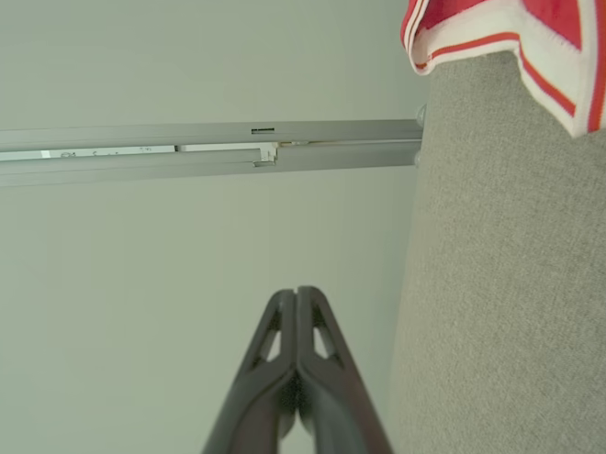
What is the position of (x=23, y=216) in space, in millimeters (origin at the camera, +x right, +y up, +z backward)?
(-366, 14, -572)

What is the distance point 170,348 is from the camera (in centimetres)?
66.8

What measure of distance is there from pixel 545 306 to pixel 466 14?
14.7 cm

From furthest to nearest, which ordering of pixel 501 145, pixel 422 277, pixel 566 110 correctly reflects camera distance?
pixel 422 277, pixel 501 145, pixel 566 110

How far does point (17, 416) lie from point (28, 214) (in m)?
0.352

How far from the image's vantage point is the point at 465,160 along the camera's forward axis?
315mm

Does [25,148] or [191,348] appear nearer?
[25,148]

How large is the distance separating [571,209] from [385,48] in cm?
45.0

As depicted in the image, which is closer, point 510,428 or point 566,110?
point 566,110

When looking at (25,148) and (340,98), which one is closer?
(25,148)

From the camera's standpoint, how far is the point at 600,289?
7.80 inches

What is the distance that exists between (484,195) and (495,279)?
2.08 inches

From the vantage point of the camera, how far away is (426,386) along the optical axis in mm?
375

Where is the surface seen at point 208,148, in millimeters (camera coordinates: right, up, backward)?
(-121, 100, -582)

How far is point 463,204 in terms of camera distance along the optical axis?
1.037 feet

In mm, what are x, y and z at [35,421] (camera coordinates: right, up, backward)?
(-433, -314, -679)

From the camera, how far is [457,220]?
32.3 centimetres

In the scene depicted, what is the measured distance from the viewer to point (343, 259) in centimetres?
69.5

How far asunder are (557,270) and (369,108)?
45.2cm

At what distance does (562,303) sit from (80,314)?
2.008 ft

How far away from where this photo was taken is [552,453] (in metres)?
0.225

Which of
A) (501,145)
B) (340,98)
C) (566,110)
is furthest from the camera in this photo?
(340,98)

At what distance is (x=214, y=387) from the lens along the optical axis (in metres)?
0.705
